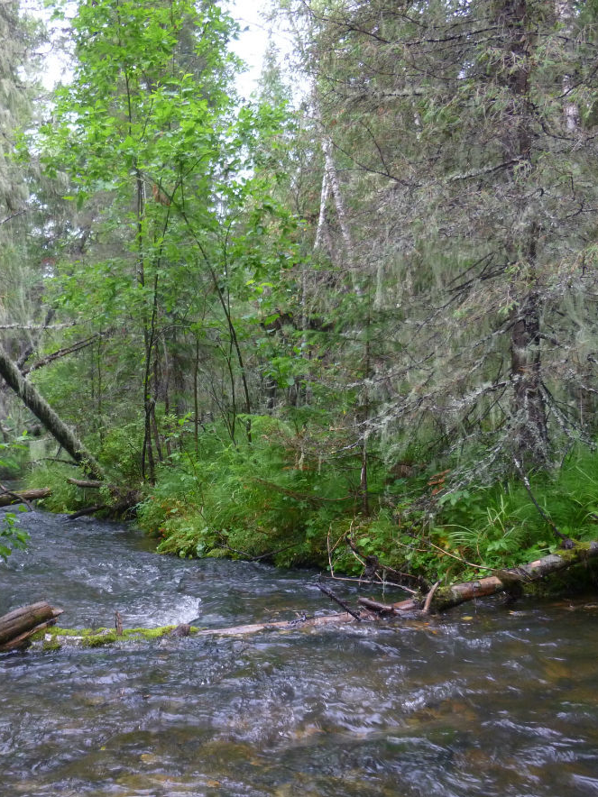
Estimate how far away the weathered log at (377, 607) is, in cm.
538.3
